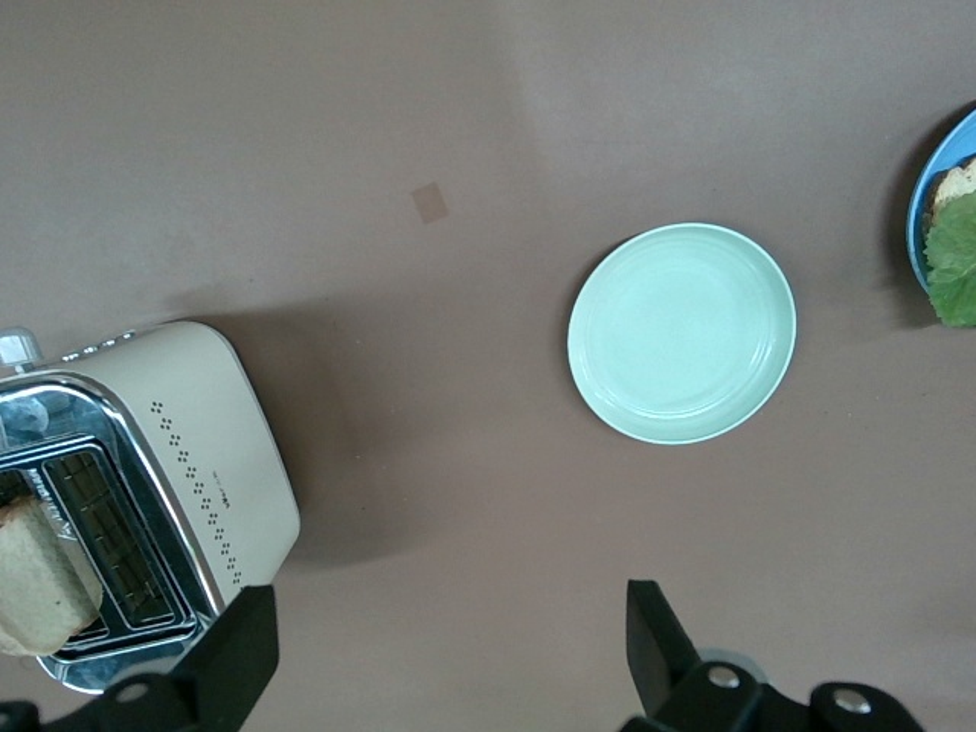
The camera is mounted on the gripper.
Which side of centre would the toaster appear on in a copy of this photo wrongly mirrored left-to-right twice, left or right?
Left.

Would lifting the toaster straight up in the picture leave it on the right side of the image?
No.

